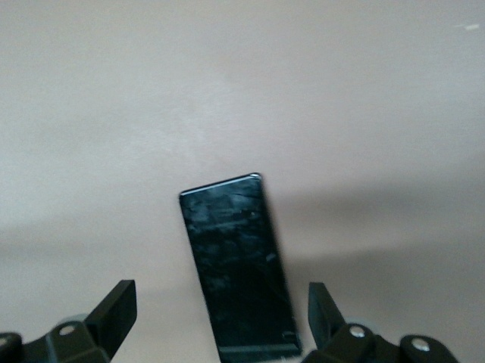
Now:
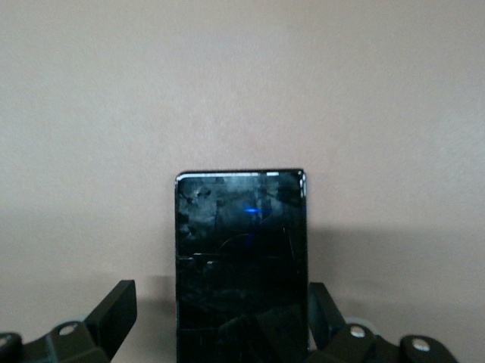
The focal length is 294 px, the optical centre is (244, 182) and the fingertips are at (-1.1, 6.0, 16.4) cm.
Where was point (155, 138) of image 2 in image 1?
[159, 172]
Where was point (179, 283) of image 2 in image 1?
[197, 264]
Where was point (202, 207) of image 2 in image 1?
[198, 211]
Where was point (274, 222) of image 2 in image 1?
[246, 211]
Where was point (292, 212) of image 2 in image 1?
[255, 202]
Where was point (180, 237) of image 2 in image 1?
[190, 233]
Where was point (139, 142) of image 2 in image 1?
[150, 177]
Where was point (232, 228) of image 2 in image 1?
[221, 221]
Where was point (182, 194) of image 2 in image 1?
[184, 206]
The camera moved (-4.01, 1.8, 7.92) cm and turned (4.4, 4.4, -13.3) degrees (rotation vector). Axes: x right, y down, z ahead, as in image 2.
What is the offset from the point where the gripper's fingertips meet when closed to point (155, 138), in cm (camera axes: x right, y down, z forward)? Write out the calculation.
Match in image 1: (159, 172)
Lens distortion: small
Without the rotation = (159, 172) rotated by (-4.4, -4.4, 13.3) degrees = (136, 172)
Disparity in y = 172 − 138 = 34 px
Pixels from centre = 172 − 182 = -10 px
Depth = (focal length × move down − pixels from centre × move ahead) / disparity = (294 × 1.8 − (-10) × 7.92) / 34 = (529.2 − (-79.2)) / 34 = 608.4 / 34 = 17.9 cm
Right of the camera = (x − centre x) × depth / focal length = (155 − 244) × 17.9 / 294 = -5.4 cm
Down from the camera = (y − centre y) × depth / focal length = (138 − 182) × 17.9 / 294 = -2.7 cm
From the fingertips = (right, down, depth) − fingertips = (-5.4, -2.7, 17.9) − (-1.1, 6.0, 16.4) = (-4.3, -8.7, 1.5) cm
Would closing now pinch that exact spot? no
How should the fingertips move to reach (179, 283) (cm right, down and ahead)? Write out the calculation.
Match in image 1: (197, 264)
Lens distortion: small
Without the rotation = (197, 264) rotated by (-4.4, -4.4, 13.3) degrees = (151, 274)
Disparity in x = 151 − 179 = -28 px
Pixels from centre = 151 − 244 = -93 px
Depth = (focal length × move right − pixels from centre × move ahead) / disparity = (294 × (-4.01) − (-93) × 7.92) / (-28) = (-1178.94 − (-736.56)) / (-28) = -442.38 / (-28) = 15.8 cm
Right of the camera = (x − centre x) × depth / focal length = (179 − 244) × 15.8 / 294 = -3.5 cm
Down from the camera = (y − centre y) × depth / focal length = (283 − 182) × 15.8 / 294 = 5.4 cm
From the fingertips = (right, down, depth) − fingertips = (-3.5, 5.4, 15.8) − (-1.1, 6.0, 16.4) = (-2.4, -0.6, -0.6) cm
Would closing now pinch that exact spot? maybe
